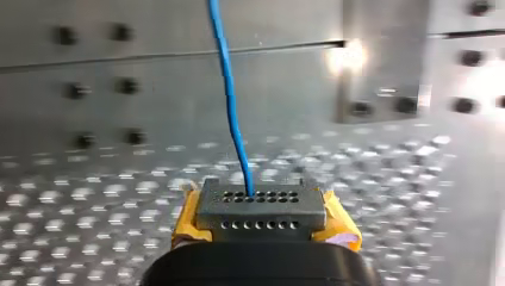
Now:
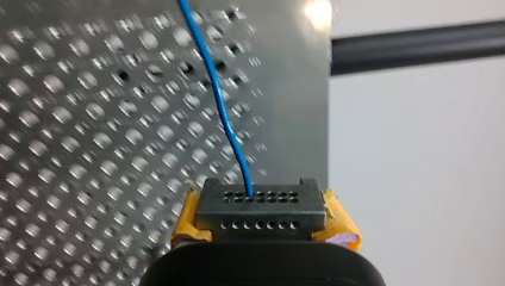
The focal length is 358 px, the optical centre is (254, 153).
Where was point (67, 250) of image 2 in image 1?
out of view
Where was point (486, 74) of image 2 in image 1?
out of view
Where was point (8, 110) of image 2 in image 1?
hidden
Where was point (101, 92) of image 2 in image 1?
hidden
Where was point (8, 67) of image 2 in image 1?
hidden
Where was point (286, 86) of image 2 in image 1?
[474, 206]
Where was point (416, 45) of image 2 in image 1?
out of view
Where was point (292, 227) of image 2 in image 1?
moved
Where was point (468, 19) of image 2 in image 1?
out of view
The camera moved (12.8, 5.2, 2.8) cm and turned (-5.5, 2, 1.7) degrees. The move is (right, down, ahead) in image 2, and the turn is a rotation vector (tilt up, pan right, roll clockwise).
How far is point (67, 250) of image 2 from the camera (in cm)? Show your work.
In image 1: out of view, so can't triangulate
Estimated depth ≈ 26.0 cm
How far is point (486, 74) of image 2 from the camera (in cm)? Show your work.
In image 1: out of view, so can't triangulate
Estimated depth ≈ 30.4 cm
